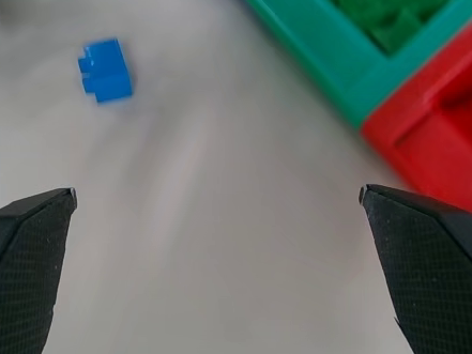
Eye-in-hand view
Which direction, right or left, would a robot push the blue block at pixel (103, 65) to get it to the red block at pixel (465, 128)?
right
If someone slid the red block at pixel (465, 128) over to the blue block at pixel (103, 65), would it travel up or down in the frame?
up
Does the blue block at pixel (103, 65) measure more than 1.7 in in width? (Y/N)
N
